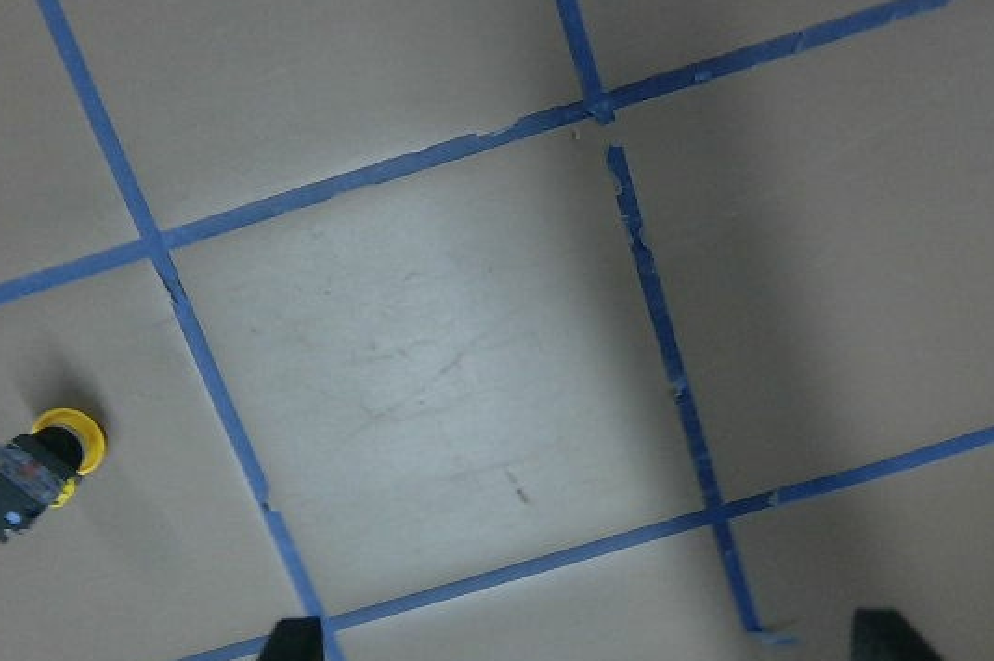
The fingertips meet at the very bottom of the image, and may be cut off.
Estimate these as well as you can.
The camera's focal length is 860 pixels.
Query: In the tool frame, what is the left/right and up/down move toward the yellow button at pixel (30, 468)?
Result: Left 24.8 centimeters and down 4.3 centimeters
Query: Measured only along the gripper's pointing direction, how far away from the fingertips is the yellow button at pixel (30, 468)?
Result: About 24.9 centimeters
